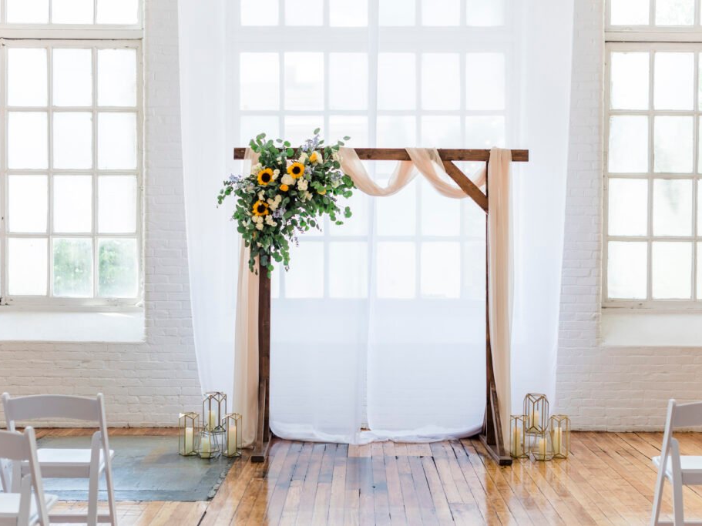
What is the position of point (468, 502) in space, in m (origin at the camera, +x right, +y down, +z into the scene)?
(0.64, 1.30, 4.12)

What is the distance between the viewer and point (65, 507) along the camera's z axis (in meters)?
4.02

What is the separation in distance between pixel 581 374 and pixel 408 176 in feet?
6.89

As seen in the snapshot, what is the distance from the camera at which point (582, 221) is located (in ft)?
19.2

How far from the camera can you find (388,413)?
559 centimetres

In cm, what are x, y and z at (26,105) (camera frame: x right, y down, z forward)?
(-265, -129, 624)

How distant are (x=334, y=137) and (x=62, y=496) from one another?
9.93 feet

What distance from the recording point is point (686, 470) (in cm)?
302

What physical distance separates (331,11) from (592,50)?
2.02m

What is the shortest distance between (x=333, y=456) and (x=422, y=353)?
1.04 meters

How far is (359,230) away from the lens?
5449mm

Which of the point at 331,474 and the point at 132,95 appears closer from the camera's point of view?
the point at 331,474

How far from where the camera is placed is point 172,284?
19.3 ft

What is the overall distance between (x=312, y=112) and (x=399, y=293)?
150cm

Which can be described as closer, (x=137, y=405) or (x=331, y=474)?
(x=331, y=474)

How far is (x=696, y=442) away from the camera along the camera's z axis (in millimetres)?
5528

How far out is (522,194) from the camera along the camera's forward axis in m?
5.58

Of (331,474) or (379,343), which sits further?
(379,343)

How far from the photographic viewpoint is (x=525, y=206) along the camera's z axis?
556 centimetres

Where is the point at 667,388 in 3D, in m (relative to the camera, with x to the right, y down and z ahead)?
(2.44, 0.97, 5.81)

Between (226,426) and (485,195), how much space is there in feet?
7.71
